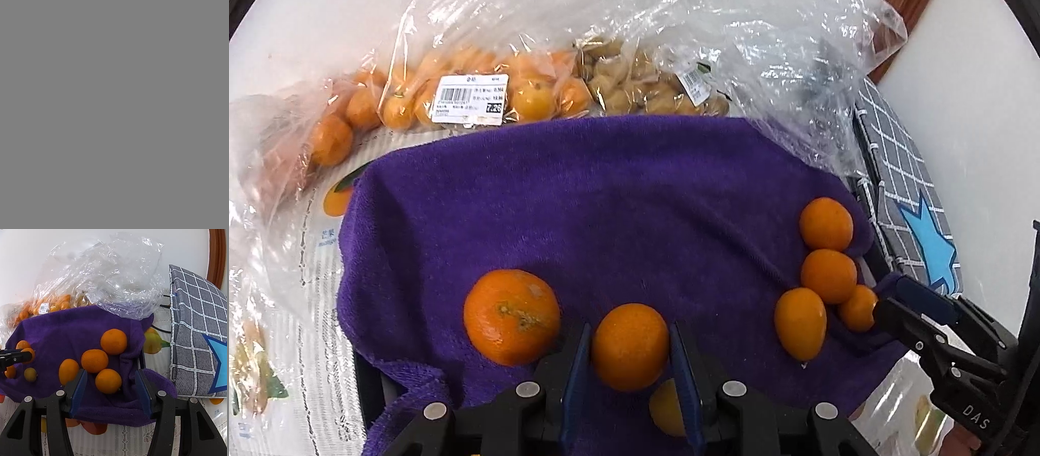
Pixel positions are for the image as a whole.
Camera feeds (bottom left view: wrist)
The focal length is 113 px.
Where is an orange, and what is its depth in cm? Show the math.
Position in the image: (108, 381)
Endpoints: (97, 375), (120, 387)
Size in pixels = sqrt((120 - 97)^2 + (387 - 375)^2) = 26 px
Real size ≈ 3.3 cm
Depth = focal length * real size / size in pixels = 113 * 3.3 / 26 = 14.3 cm
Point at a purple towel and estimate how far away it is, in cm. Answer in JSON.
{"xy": [65, 331], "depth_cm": 24.2}
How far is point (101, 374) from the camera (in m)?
0.139
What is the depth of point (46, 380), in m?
0.168
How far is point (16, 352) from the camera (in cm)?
14.0
